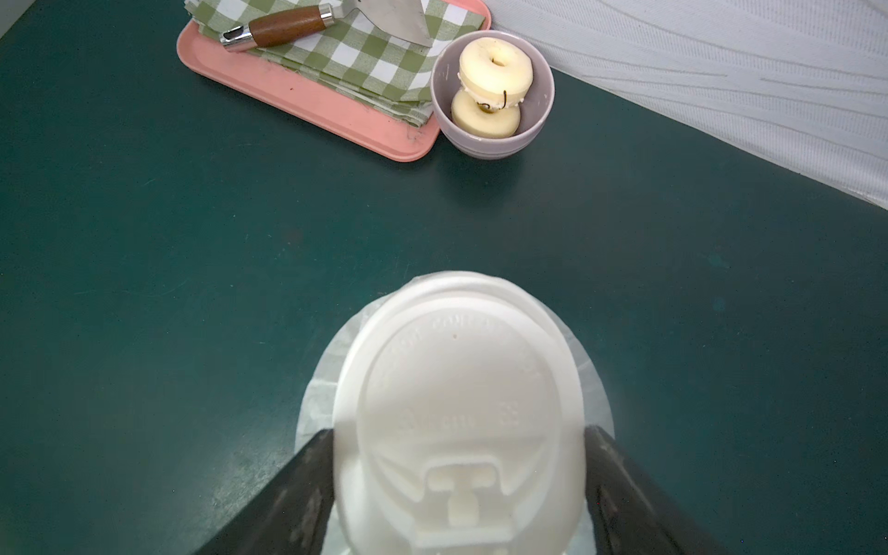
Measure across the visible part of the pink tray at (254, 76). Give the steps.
True size ≈ 31.9 cm
Edge pixels: (176, 45), (432, 144)
Size in pixels = √((432 - 176)² + (144 - 45)²) = 274 px
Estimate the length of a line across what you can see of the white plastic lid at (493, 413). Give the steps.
True size ≈ 7.8 cm
Edge pixels: (333, 413), (582, 413)
Size in pixels = 582 - 333 = 249 px
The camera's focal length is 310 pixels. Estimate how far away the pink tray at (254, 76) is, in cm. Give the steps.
Depth = focal length · true size / size in pixels = 310 · 31.9 / 274 = 36.1 cm
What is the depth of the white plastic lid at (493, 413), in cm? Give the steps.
Depth = focal length · true size / size in pixels = 310 · 7.8 / 249 = 9.7 cm
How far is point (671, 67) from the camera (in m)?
0.34
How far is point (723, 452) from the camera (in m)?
0.29
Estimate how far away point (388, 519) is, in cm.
8.2
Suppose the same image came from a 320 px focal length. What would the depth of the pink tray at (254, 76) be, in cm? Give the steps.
Depth = focal length · true size / size in pixels = 320 · 31.9 / 274 = 37.3 cm
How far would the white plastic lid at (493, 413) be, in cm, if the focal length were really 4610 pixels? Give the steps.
Depth = focal length · true size / size in pixels = 4610 · 7.8 / 249 = 144.4 cm
